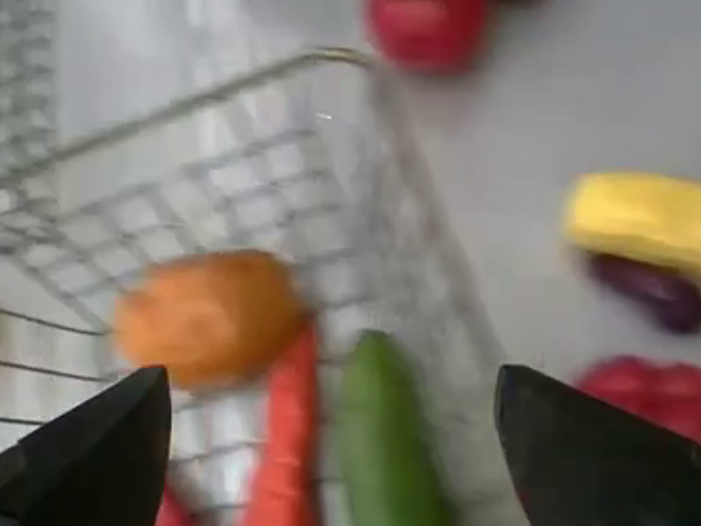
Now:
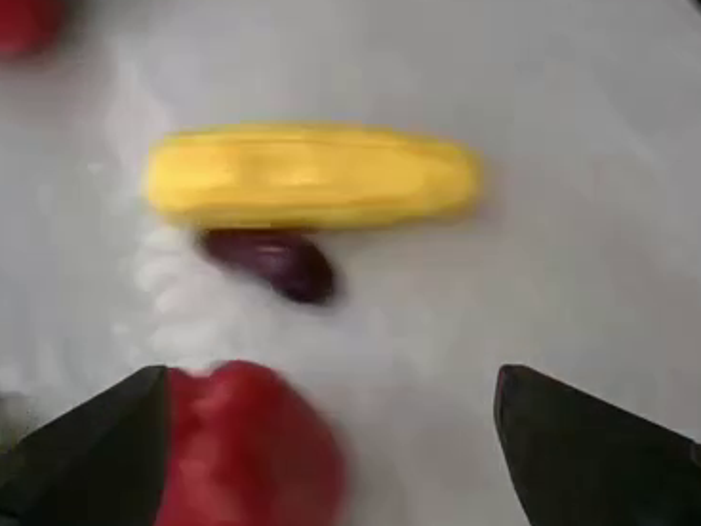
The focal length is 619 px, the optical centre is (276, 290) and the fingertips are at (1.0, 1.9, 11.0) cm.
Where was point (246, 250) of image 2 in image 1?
[635, 279]
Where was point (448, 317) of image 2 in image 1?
out of view
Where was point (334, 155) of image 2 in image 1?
out of view
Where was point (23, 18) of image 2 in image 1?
[454, 46]
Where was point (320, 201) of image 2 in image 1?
out of view
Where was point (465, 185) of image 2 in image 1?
out of view
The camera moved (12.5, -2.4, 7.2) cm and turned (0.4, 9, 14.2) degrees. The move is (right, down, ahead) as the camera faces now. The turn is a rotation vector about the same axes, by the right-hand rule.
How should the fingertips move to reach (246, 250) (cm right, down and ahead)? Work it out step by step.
Match in image 1: (635, 279)
Lens distortion: small
Without the rotation = (635, 279) rotated by (-0.4, -9, -14.2) degrees = (504, 214)
Disparity in x = 504 − 246 = 258 px
Pixels from centre = 504 − 276 = 228 px
Depth = (focal length × move right − pixels from centre × move ahead) ÷ disparity = (619 × 12.5 − 228 × 7.2) ÷ 258 = (7737.5 − 1641.6) ÷ 258 = 6095.9 ÷ 258 = 23.6 cm
Right of the camera = (x − centre x) × depth ÷ focal length = (246 − 276) × 23.6 ÷ 619 = -1.1 cm
Down from the camera = (y − centre y) × depth ÷ focal length = (250 − 290) × 23.6 ÷ 619 = -1.5 cm
Offset = (right, down, depth) − fingertips = (-1.1, -1.5, 23.6) − (1.0, 1.9, 11.0) = (-2.1, -3.4, 12.6) cm
Between the fingers? no
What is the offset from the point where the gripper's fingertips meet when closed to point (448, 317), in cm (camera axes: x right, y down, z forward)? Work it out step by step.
Match in image 1: out of view, so can't triangulate
Estimated depth ≈ 22.4 cm
Right of the camera = (x − centre x) × depth ÷ focal length = (448 − 276) × 22.4 ÷ 619 = 6.2 cm
Down from the camera = (y − centre y) × depth ÷ focal length = (317 − 290) × 22.4 ÷ 619 = 1.0 cm
Offset = (right, down, depth) − fingertips = (6.2, 1.0, 22.4) − (1.0, 1.9, 11.0) = (5.2, -0.9, 11.4) cm
Between the fingers? no
